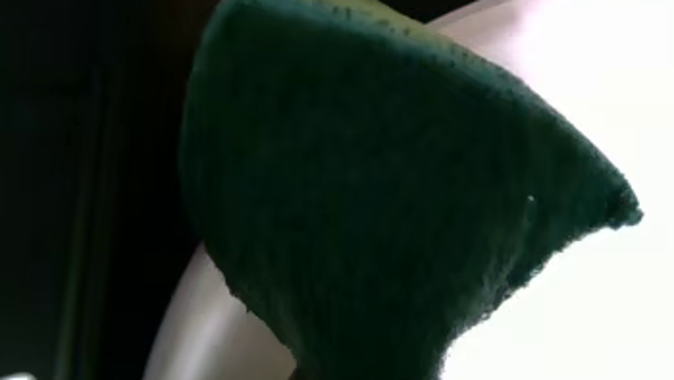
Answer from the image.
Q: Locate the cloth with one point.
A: (378, 207)
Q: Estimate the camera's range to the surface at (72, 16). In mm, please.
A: approximately 109 millimetres
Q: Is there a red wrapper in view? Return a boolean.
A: false
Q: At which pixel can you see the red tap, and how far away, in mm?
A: not found
